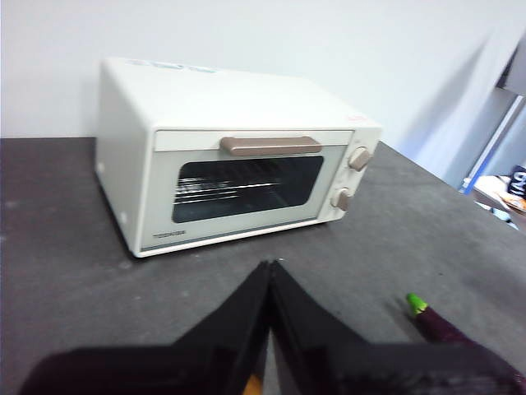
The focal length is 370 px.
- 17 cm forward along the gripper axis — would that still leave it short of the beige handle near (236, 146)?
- Yep.
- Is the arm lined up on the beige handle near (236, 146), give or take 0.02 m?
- Nope.
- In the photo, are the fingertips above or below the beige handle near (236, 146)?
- Below.
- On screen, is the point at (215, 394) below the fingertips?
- Yep.
